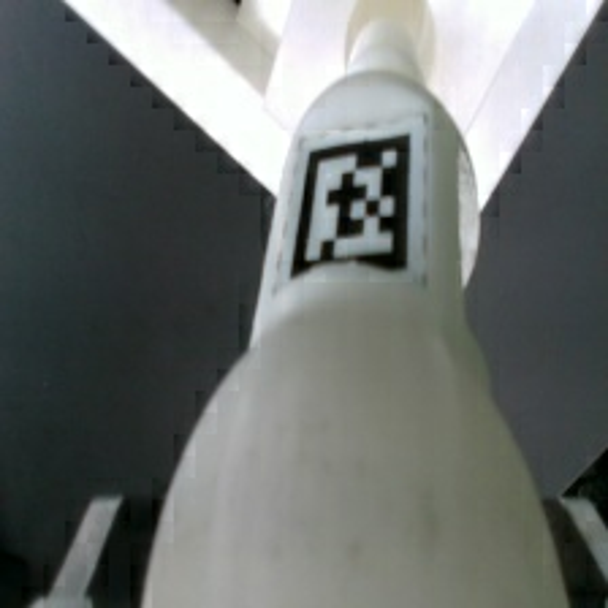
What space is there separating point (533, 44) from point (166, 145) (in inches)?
6.36

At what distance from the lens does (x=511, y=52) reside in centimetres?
15.0

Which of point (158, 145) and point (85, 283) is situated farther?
point (85, 283)

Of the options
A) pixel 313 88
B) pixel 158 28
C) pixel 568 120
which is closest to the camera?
pixel 313 88

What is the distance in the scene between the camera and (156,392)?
281 mm

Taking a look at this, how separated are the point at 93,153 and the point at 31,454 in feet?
0.57

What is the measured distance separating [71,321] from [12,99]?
3.25 inches

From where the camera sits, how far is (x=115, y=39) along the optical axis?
0.16m

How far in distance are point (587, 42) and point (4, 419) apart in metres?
0.37

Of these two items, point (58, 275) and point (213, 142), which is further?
point (58, 275)

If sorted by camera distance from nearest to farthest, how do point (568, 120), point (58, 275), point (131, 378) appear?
point (568, 120), point (58, 275), point (131, 378)

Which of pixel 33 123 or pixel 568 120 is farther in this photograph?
pixel 33 123

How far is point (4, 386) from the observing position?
0.963 ft

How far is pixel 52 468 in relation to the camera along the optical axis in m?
0.32

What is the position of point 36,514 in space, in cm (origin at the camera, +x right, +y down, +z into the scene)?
(-22.1, 9.8, 34.9)

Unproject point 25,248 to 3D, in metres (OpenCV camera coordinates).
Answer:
(-0.162, -0.016, 0.246)

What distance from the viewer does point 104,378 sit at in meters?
0.28

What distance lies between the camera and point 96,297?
0.26 meters

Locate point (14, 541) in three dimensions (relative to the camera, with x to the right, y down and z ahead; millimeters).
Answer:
(-253, 117, 368)

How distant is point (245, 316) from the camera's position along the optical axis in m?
0.25

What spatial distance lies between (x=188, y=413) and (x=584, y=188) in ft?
0.78

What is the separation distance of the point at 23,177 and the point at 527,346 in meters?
0.28

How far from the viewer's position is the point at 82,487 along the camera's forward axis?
32.9 centimetres
